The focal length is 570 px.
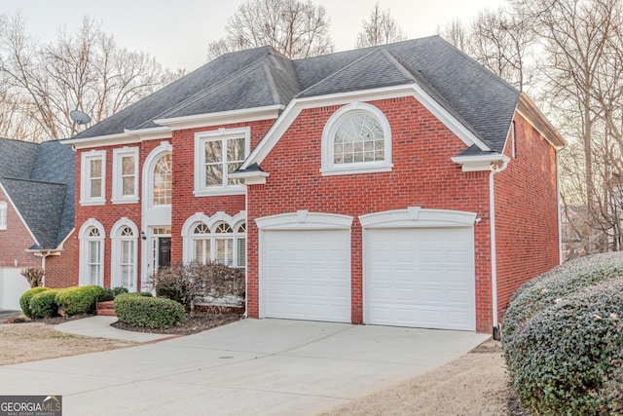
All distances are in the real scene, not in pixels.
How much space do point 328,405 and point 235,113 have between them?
1059 cm

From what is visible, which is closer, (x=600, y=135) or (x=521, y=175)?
(x=521, y=175)

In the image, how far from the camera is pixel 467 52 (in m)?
30.0

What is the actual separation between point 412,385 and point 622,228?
55.4ft

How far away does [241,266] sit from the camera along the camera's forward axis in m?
16.2

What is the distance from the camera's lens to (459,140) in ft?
40.6

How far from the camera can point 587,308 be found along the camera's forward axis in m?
4.80

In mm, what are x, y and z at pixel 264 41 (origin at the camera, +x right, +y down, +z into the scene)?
(-2814, -9922, 33906)

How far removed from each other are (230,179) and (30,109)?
25.6m

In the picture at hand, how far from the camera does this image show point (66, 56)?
35.9m

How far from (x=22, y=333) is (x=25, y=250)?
34.3 feet

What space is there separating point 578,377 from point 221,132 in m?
13.3

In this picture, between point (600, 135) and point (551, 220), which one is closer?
point (551, 220)

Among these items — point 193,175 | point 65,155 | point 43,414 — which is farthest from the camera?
point 65,155

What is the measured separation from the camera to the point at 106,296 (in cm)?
1767

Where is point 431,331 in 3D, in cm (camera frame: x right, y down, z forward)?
(259, 267, 1227)

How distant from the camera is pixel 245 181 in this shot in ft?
48.5

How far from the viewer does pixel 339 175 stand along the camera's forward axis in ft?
44.8

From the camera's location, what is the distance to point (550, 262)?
17797 millimetres

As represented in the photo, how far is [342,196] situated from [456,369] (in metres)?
5.99

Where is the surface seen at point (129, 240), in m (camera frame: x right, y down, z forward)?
(-6.22, 1.10, 19.48)

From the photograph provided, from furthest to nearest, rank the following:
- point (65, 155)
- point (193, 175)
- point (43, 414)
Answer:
point (65, 155) > point (193, 175) > point (43, 414)

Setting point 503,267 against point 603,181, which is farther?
point 603,181
